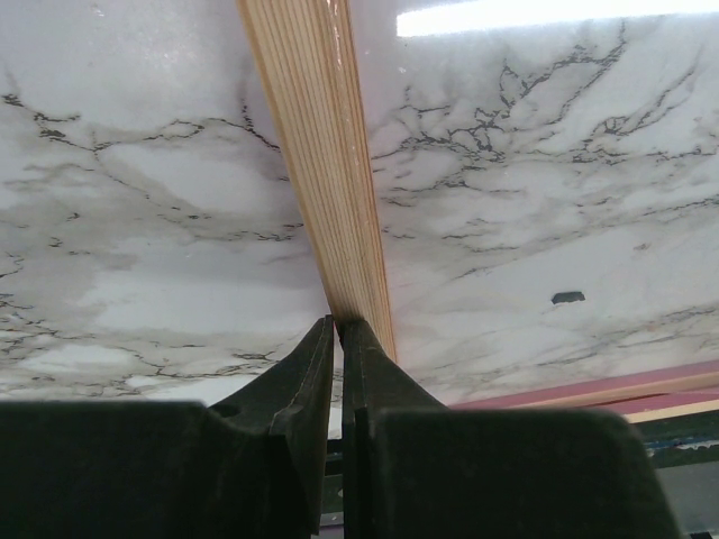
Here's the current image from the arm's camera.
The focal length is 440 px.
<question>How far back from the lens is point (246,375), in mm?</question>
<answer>203 mm</answer>
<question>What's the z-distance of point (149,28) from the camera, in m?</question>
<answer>0.094 m</answer>
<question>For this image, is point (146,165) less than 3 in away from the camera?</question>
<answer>No</answer>
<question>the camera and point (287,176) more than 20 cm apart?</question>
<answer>No</answer>
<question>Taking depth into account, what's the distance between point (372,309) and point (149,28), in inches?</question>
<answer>3.9 in</answer>
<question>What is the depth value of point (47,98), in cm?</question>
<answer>10.2 cm</answer>
